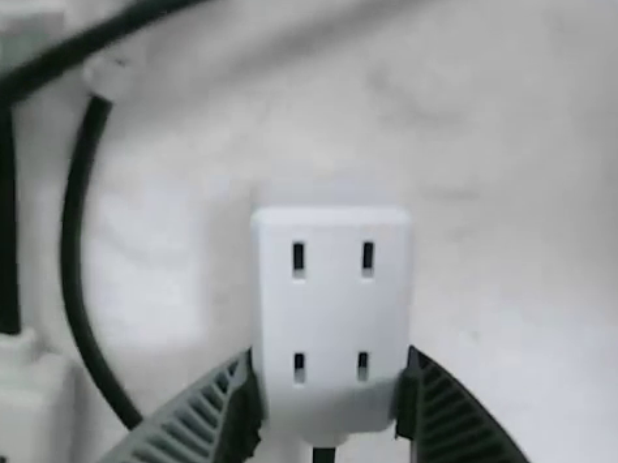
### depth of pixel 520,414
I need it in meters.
0.143

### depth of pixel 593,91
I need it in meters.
0.107

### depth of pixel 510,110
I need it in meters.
0.107

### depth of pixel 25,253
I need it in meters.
0.112

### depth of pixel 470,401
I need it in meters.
0.108

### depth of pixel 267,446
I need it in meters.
0.141

